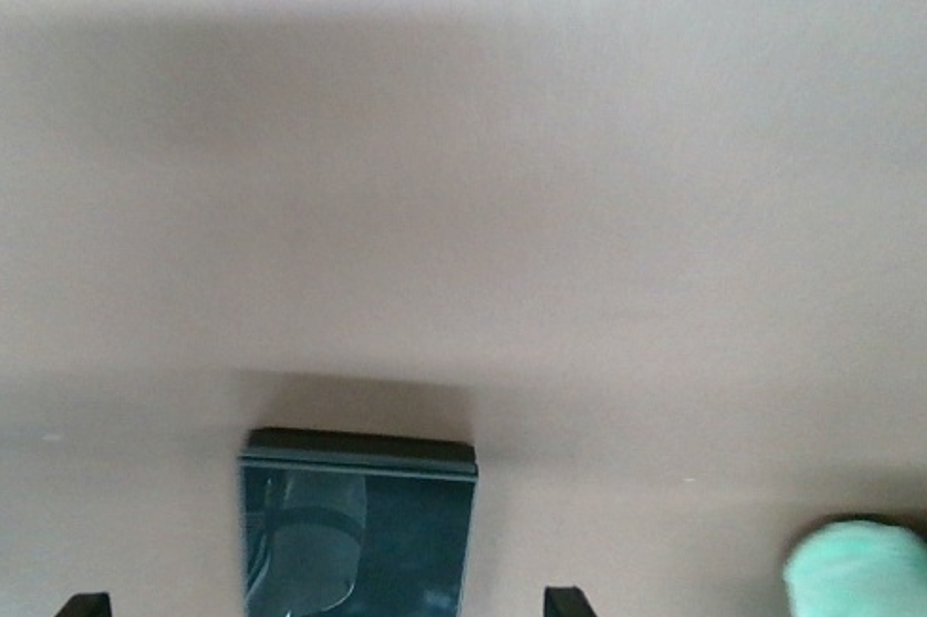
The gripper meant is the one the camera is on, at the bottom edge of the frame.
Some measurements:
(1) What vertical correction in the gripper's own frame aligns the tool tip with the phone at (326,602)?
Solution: Down by 4.0 cm.
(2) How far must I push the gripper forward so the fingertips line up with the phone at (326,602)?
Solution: 8.0 cm.
